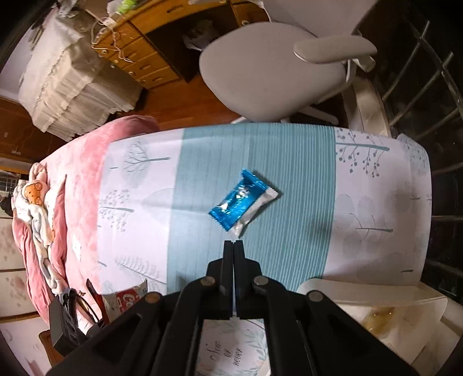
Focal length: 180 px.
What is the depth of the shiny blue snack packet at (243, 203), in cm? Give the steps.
Actual size ≈ 7.7 cm
Edge pixels: (223, 228), (261, 181)
Size in pixels = √((261 - 223)² + (228 - 181)²) = 60 px
Distance from the camera = focal length · actual size / size in pixels = 180 · 7.7 / 60 = 23.1 cm
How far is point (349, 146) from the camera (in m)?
0.200
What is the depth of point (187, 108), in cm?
105.0
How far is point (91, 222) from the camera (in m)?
0.524
